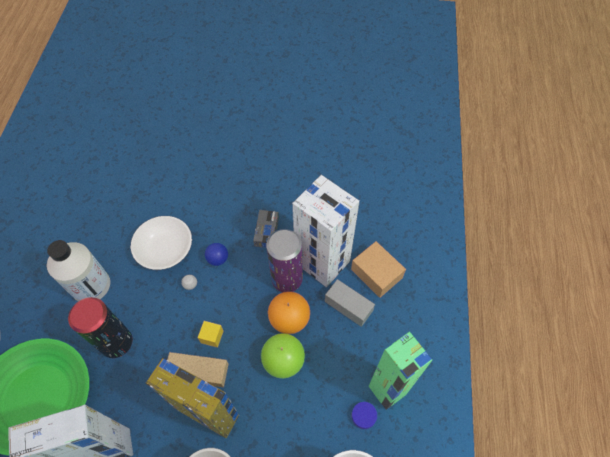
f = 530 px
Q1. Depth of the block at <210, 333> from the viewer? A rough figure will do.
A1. 83 centimetres

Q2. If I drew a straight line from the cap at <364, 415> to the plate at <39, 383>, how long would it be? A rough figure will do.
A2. 50 centimetres

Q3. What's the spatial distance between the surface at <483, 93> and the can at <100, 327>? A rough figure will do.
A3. 164 centimetres

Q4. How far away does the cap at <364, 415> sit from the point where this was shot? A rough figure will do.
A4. 78 centimetres

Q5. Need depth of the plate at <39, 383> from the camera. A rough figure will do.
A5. 82 centimetres

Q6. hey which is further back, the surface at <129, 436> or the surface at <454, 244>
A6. The surface at <454, 244>

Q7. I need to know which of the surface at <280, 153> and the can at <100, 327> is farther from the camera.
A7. The surface at <280, 153>

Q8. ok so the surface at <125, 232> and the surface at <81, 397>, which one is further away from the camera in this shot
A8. The surface at <125, 232>

